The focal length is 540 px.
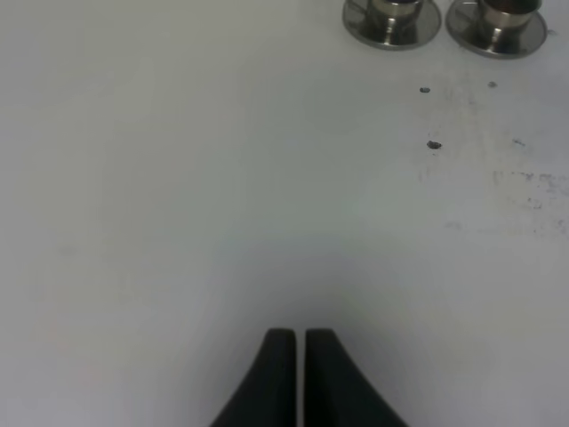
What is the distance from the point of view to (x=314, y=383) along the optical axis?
0.328ft

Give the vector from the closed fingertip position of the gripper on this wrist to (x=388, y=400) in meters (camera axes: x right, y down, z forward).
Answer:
(0.051, 0.072, 0.178)

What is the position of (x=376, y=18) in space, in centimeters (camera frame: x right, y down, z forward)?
(7.6, -17.3, 47.5)

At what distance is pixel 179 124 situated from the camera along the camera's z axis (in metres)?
0.412

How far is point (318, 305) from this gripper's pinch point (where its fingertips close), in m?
0.210

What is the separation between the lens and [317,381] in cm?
9.8

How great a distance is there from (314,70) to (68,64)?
0.201 metres

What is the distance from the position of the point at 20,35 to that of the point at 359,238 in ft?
1.124

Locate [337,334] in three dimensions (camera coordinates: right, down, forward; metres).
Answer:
(0.029, 0.070, 0.321)

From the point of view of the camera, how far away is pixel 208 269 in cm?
34.3

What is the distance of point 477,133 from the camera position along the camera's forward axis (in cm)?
41.7

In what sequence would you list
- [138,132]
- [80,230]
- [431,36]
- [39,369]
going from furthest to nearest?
[431,36] > [138,132] > [80,230] > [39,369]

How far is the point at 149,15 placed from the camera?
486mm

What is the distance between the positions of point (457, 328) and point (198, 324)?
0.155 metres

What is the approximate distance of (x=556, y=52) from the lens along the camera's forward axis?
47.9 centimetres

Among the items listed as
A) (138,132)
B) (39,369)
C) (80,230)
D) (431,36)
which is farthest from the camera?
(431,36)

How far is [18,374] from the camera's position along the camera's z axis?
30.4cm

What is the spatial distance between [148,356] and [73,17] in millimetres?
326

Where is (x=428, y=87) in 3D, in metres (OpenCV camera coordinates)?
(0.115, -0.106, 0.446)

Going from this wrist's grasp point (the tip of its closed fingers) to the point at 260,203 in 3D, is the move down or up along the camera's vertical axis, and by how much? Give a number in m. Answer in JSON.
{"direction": "up", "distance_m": 0.040}

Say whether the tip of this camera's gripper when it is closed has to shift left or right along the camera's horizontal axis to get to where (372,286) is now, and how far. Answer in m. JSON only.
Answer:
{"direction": "right", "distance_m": 0.049}

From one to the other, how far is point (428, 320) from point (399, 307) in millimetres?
18

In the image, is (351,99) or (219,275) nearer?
(219,275)

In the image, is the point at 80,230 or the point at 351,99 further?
the point at 351,99

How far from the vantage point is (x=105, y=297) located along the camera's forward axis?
0.331 metres

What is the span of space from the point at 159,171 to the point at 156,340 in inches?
4.97

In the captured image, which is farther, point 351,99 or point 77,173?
point 351,99
